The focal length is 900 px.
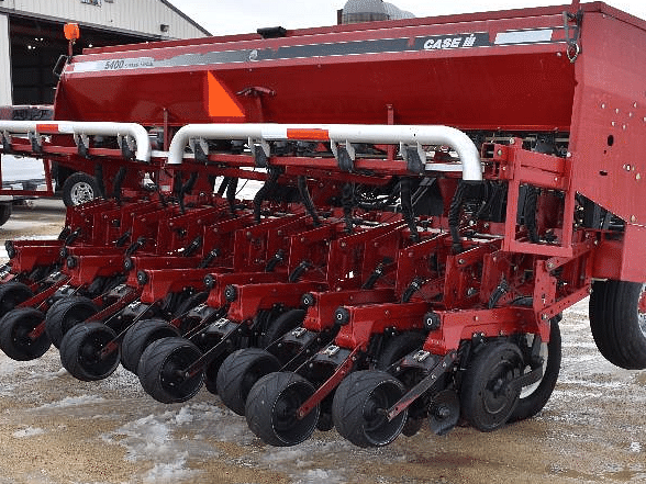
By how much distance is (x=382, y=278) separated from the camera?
15.6 ft

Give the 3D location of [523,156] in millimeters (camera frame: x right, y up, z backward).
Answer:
(784, 336, -3477)

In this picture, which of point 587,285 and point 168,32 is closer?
point 587,285

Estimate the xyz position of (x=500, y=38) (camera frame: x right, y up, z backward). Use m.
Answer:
(0.81, 0.93, -4.08)

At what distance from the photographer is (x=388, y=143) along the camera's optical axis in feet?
11.9

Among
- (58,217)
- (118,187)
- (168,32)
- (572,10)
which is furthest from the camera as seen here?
(168,32)

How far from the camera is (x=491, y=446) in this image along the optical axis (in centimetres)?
421

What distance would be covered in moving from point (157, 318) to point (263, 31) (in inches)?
66.5

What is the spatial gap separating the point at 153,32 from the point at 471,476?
21.0 m

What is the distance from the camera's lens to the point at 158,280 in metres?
4.87

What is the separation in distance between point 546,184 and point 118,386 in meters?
2.79

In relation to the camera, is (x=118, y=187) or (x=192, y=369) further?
(x=118, y=187)

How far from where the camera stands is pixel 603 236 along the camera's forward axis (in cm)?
424

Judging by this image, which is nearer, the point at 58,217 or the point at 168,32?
the point at 58,217

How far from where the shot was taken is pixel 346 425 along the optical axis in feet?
11.5

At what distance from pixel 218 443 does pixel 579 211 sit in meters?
2.03

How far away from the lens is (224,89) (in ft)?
17.3

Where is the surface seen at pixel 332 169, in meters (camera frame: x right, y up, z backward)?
(0.05, 0.34, -4.29)

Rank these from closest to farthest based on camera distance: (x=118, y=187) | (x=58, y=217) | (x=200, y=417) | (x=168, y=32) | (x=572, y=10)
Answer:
(x=572, y=10), (x=200, y=417), (x=118, y=187), (x=58, y=217), (x=168, y=32)

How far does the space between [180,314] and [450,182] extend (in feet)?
5.28

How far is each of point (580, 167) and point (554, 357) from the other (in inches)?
42.4

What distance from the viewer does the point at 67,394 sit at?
510 cm

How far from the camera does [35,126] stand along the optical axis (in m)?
5.47
